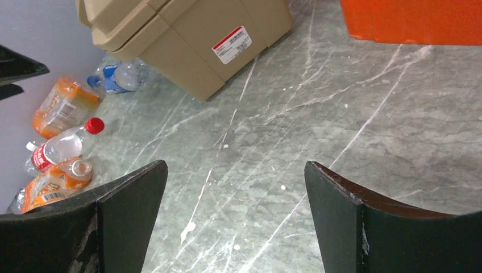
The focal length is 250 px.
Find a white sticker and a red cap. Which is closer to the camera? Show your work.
White sticker: at (236, 42), depth ≈ 36.1 cm
Red cap: at (94, 124), depth ≈ 49.6 cm
Compare the depths: 36.1 < 49.6
Closer: white sticker
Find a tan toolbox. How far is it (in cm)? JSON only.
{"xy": [196, 38], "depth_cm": 32.3}
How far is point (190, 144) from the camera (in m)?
0.411
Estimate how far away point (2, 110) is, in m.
0.556
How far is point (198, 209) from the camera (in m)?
0.356
